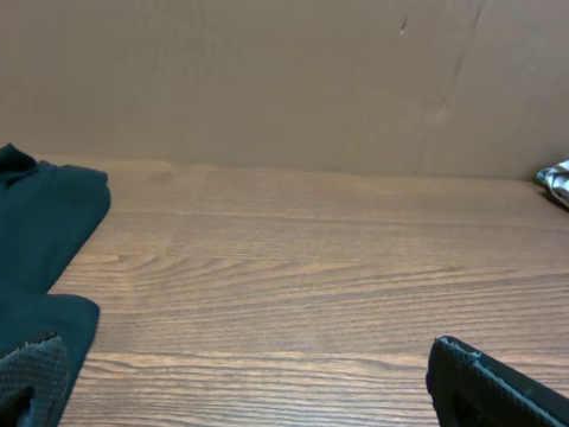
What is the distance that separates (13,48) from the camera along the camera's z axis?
0.467 meters

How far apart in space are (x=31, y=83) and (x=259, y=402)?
19.98 inches

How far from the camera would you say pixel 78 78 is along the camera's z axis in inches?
19.73

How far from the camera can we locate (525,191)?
67.5cm

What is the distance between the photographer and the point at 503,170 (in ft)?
2.295

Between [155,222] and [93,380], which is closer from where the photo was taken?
[93,380]

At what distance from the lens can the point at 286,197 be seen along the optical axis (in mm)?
539

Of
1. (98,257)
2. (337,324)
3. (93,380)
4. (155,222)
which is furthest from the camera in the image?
(155,222)

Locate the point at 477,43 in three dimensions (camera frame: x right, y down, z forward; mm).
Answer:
(266, -237, 561)

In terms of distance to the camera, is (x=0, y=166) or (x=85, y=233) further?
(x=0, y=166)

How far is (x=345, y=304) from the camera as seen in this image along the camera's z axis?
36.8cm

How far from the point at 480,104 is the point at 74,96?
1.981ft

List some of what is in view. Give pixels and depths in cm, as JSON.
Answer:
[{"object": "brown cardboard wall", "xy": [222, 71], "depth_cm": 52.6}]

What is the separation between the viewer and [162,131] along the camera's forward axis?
0.561 m

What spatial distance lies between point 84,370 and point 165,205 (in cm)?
24.6

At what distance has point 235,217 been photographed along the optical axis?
0.475 metres

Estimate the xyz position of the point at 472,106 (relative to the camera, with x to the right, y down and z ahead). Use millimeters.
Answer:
(286, -165, 618)

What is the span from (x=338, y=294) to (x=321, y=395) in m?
0.114
